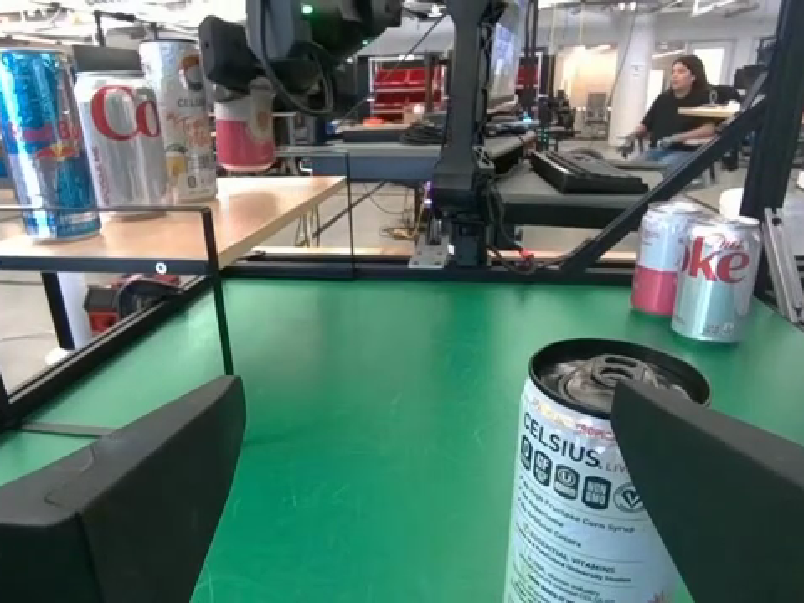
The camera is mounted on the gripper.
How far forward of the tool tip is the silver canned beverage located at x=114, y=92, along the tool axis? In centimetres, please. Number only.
37.3
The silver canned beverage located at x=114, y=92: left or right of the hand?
left
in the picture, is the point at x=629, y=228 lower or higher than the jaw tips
higher
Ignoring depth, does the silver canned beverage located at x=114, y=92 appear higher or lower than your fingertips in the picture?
higher
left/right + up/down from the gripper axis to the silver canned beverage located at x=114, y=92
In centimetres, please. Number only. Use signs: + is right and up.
[-22.8, 6.9]
